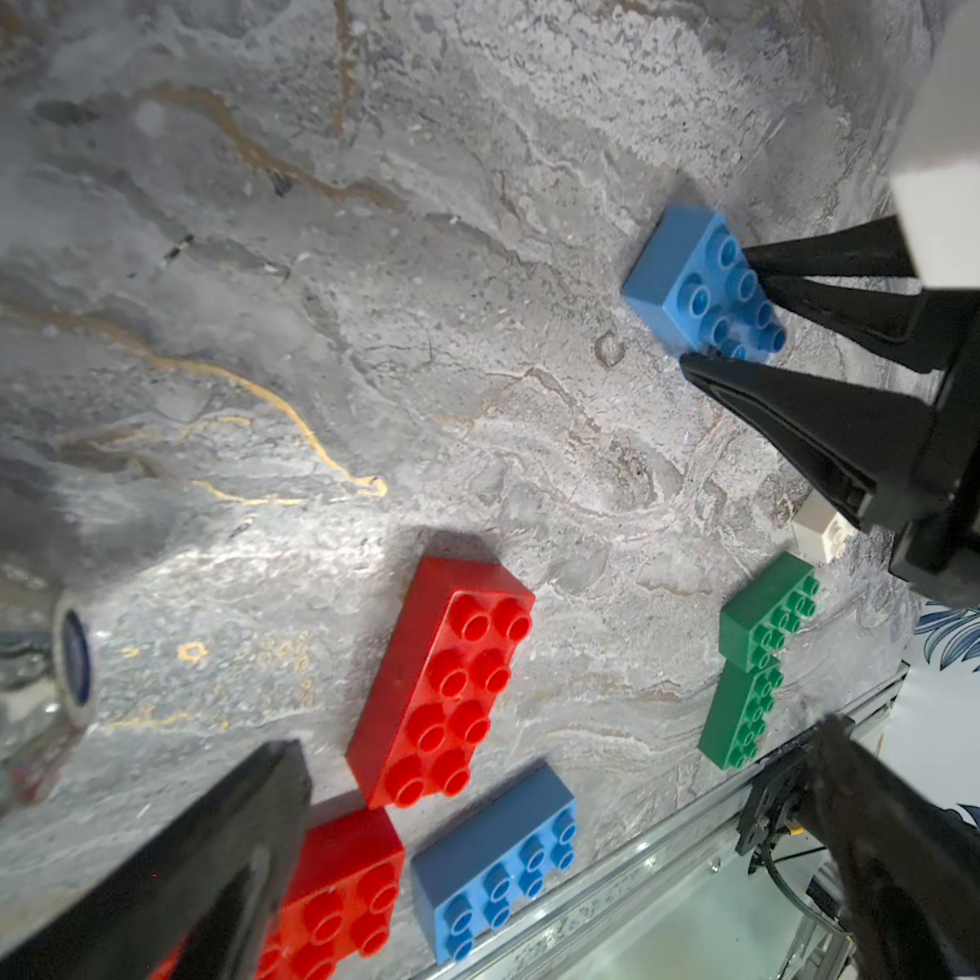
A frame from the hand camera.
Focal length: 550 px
**Question:** Which way — right or left — should the gripper move to line up with the small white brick near x=822, y=532?
A) right
B) left
**Answer:** A

**Question:** Which side of the image would the green brick near x=768, y=610 move toward on its way to the red lego brick near x=463, y=624, the left or the right?
A) left
B) right
**Answer:** A

**Question:** If the green brick near x=768, y=610 stays put, which way does the blue brick near x=485, y=869 go to reach it, right or left?
A) left
B) right
**Answer:** B

